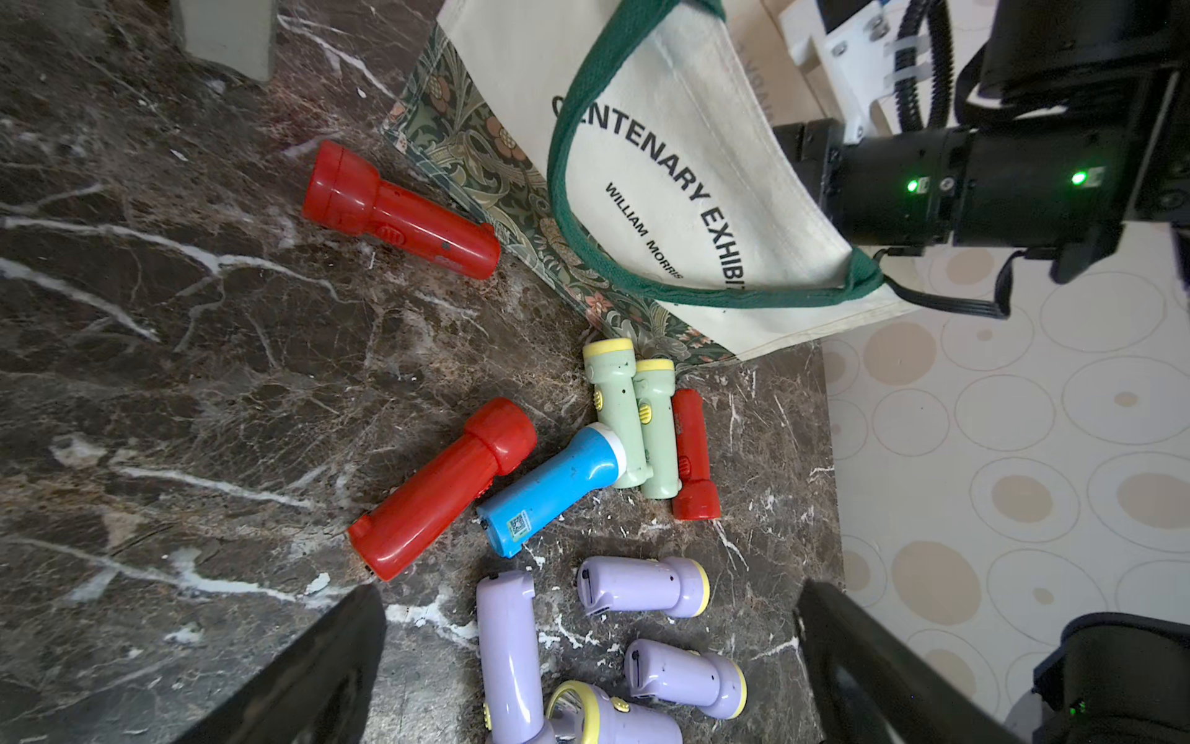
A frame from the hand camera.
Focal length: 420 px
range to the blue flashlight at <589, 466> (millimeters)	317
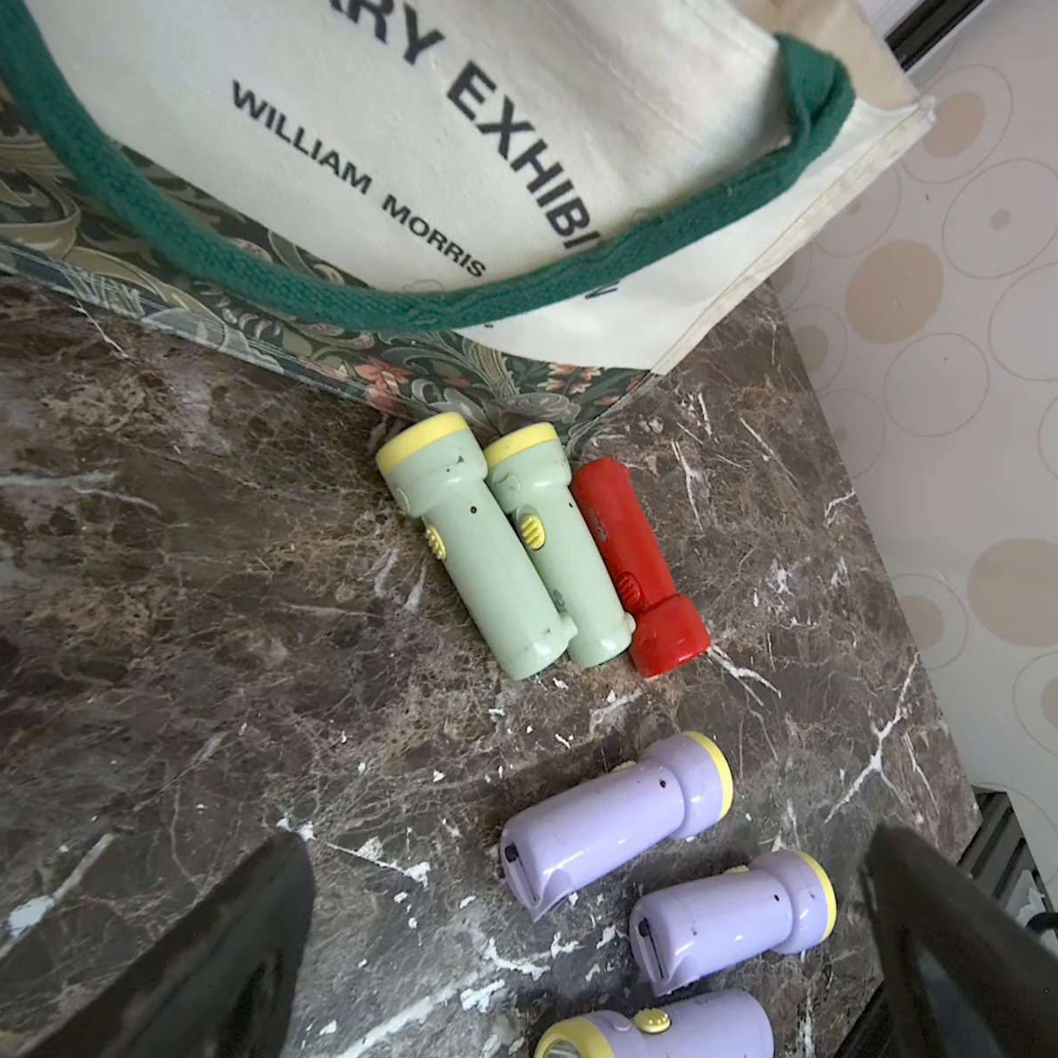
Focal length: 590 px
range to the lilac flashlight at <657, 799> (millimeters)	282
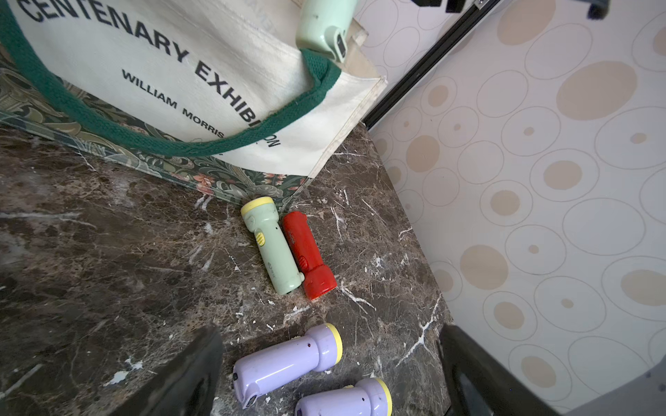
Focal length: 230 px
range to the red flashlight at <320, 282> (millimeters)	314
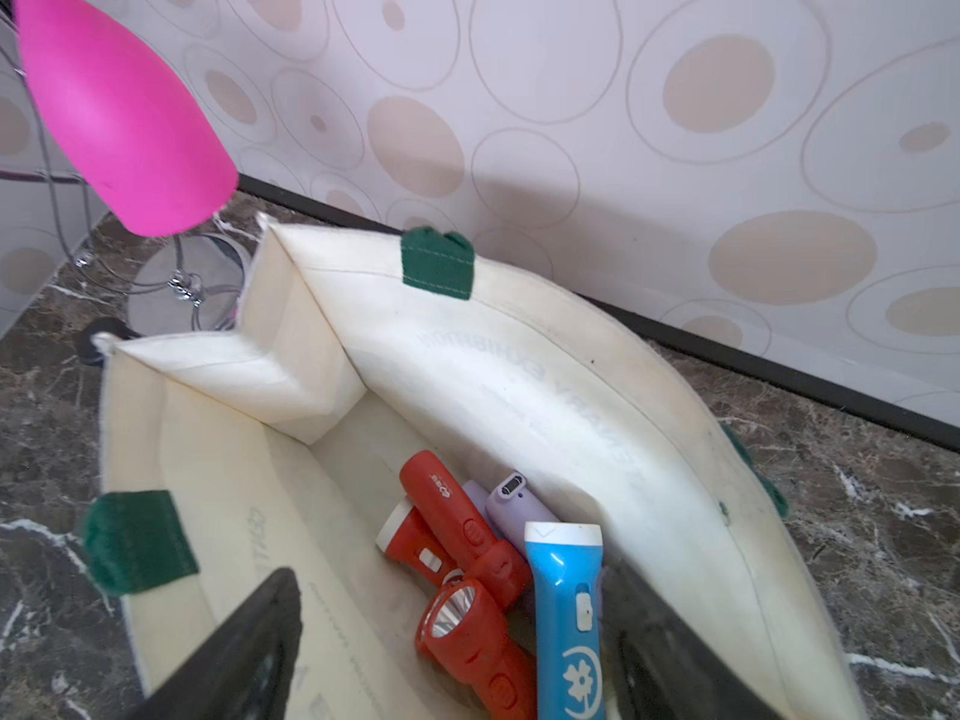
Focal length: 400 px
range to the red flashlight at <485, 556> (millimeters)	281
